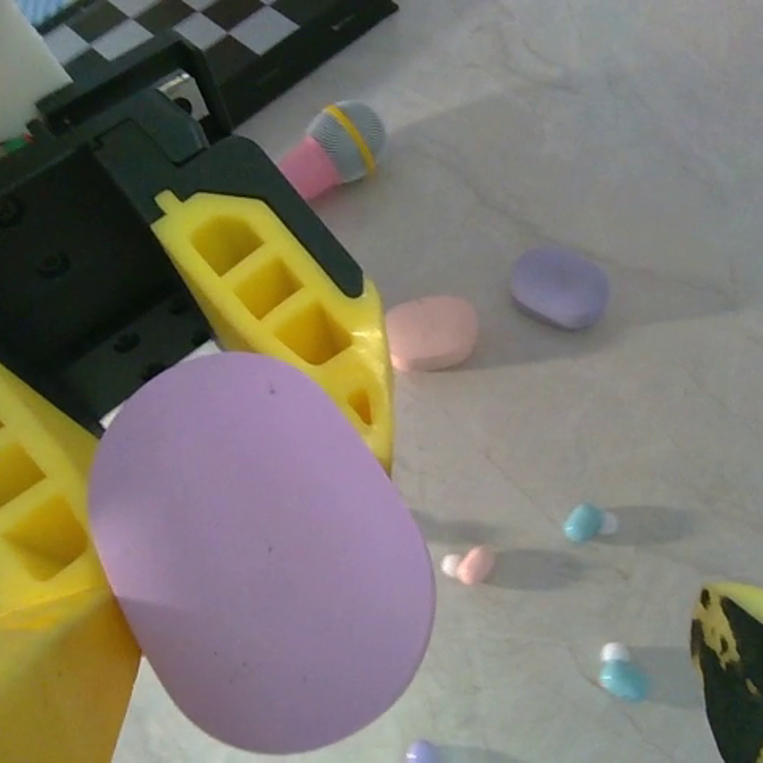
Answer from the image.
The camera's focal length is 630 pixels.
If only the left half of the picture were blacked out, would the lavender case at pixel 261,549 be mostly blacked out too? yes
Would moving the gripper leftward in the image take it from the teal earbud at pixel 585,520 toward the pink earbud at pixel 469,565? yes
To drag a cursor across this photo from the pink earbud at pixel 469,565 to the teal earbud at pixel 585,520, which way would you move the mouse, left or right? right
